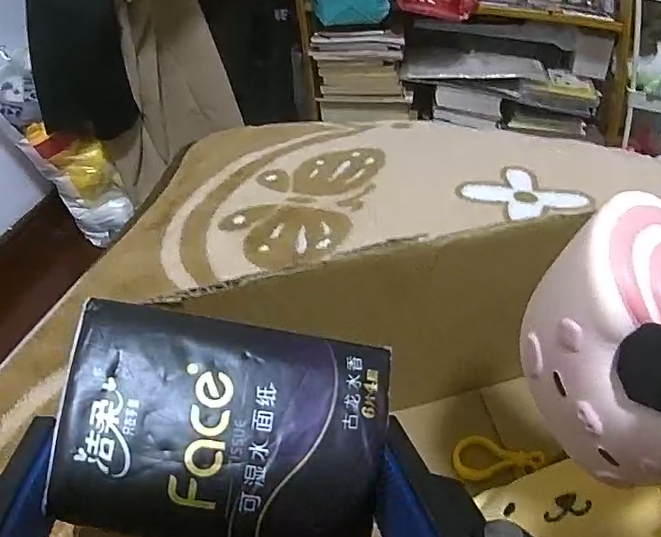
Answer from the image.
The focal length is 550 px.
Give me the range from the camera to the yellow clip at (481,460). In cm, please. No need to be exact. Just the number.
25
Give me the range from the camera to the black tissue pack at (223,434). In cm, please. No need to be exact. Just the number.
10
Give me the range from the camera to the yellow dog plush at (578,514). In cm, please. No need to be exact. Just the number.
18
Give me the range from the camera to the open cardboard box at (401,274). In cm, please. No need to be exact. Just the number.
21
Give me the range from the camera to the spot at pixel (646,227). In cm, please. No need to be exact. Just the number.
13
